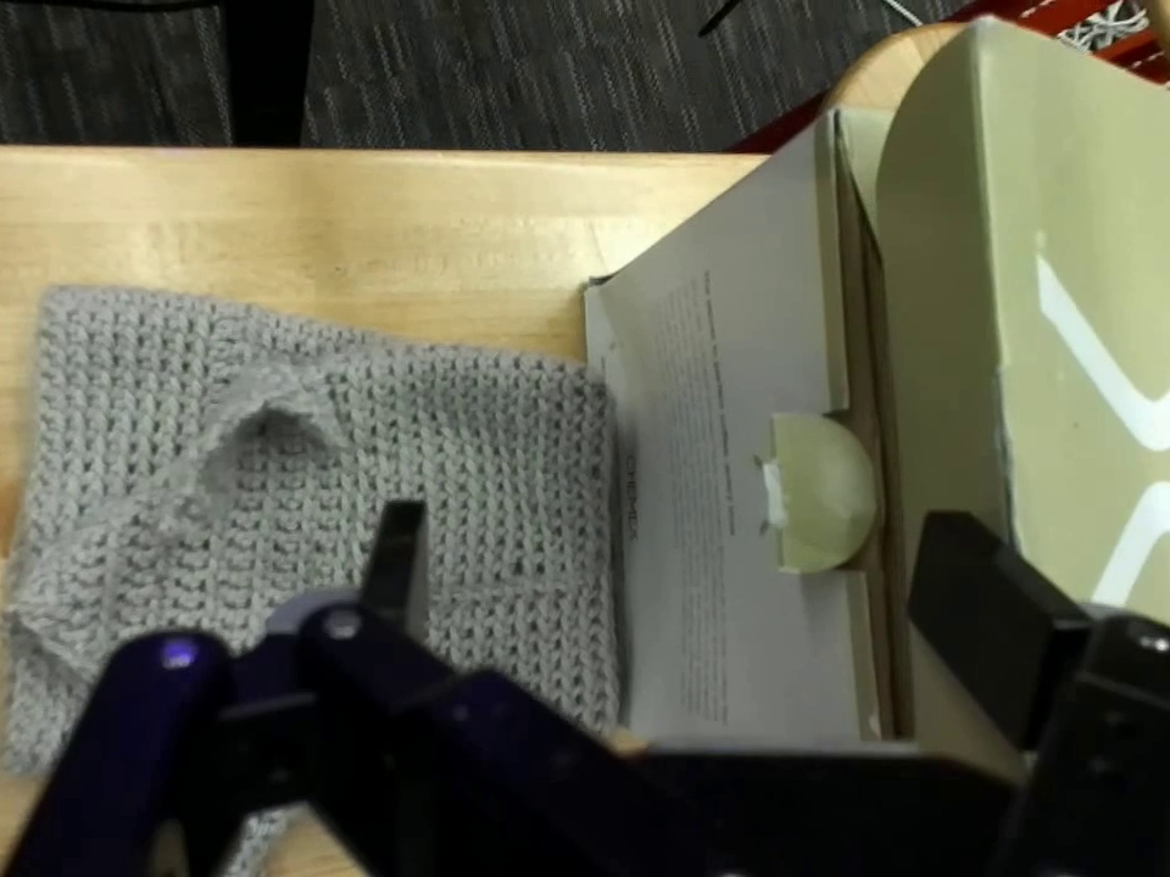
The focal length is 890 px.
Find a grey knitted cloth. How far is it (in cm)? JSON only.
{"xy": [243, 422], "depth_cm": 24.5}
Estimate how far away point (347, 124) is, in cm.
124.5
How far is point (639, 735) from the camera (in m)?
0.29
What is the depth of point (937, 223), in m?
0.16
